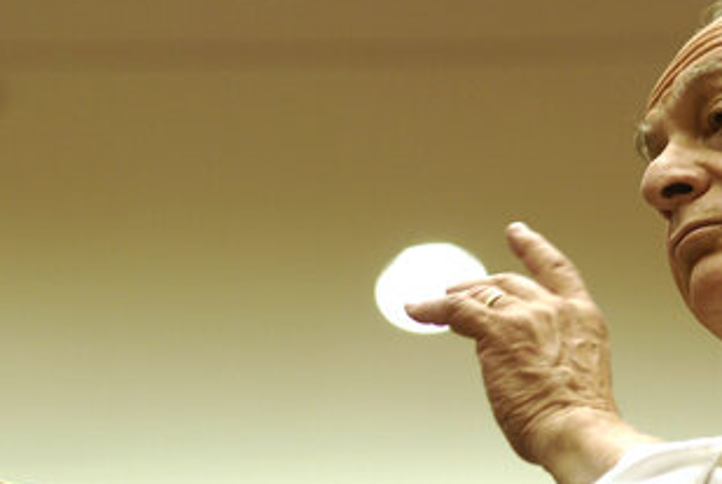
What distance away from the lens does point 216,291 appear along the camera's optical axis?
13.6 feet

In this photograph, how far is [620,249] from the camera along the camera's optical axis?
13.4 feet

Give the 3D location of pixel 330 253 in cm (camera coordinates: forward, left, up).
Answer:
(405, 6, -2)

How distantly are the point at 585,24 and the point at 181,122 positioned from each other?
75 cm

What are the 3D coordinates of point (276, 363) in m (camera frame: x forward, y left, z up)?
(4.34, 0.18, -0.26)

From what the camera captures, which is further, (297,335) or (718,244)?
(297,335)

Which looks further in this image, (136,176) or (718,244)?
(136,176)

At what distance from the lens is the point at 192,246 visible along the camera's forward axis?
402 cm

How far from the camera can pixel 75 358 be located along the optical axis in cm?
430

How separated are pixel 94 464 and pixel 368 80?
4.61 ft

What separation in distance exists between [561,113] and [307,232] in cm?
56

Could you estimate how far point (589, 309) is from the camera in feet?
5.01

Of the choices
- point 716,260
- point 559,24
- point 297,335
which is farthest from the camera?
point 297,335

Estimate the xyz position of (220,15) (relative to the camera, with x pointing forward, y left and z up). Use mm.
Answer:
(3456, 237, 382)

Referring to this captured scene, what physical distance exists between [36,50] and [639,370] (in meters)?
1.67

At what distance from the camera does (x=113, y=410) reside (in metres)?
4.46

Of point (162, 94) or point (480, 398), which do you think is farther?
point (480, 398)

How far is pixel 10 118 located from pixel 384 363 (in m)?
1.06

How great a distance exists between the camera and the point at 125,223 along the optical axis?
13.0 feet

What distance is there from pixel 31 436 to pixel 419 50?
1.45 meters

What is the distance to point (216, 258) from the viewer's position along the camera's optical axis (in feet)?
13.3

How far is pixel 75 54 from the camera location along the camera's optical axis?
3.54m

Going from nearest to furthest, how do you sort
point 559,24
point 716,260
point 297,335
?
point 716,260 < point 559,24 < point 297,335
